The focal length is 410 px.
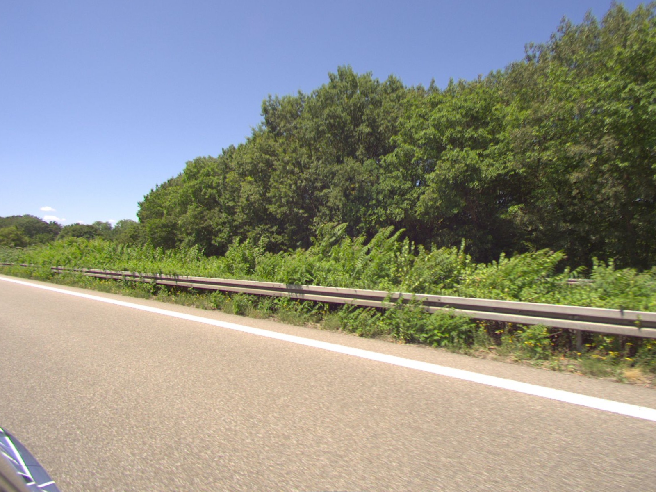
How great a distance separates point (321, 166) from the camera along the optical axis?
4258 cm

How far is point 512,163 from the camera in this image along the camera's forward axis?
86.2ft

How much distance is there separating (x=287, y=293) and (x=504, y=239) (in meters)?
27.4

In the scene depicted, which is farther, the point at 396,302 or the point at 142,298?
the point at 142,298

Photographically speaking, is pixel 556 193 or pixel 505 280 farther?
pixel 556 193

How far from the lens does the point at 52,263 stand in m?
22.0

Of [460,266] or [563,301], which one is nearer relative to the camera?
[563,301]

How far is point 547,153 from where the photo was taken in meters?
24.6

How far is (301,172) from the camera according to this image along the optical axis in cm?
4223

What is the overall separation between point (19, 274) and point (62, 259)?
6.78 m

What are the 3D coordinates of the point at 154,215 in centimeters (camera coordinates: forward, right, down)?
(7944, -3324, -581)

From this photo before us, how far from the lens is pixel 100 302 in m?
12.1

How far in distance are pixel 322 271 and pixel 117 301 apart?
276 inches

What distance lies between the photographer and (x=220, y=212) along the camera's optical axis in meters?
65.2

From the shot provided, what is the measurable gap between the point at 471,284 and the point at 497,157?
24.0m

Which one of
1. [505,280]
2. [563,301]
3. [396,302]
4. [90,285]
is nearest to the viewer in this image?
[563,301]

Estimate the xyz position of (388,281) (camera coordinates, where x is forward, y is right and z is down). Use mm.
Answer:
(7746, 1147, 662)

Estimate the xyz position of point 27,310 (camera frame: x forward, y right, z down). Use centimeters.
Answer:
(1053, -758, 160)

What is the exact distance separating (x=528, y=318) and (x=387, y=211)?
29.0 metres

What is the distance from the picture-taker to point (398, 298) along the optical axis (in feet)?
23.3

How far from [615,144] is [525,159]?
16.4 feet

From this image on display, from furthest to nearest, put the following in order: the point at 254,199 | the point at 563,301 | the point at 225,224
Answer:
1. the point at 225,224
2. the point at 254,199
3. the point at 563,301

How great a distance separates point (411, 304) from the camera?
6950mm
